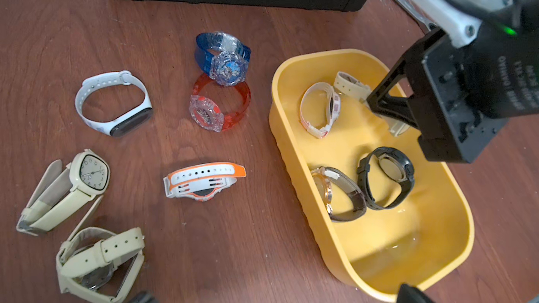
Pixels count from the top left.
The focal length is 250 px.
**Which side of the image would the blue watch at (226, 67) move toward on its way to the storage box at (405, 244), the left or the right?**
right

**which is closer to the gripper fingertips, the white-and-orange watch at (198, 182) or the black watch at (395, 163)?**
the white-and-orange watch

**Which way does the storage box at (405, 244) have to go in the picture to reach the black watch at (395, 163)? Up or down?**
up

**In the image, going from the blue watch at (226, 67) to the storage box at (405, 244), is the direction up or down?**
down

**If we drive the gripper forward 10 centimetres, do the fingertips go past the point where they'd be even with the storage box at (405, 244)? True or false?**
false

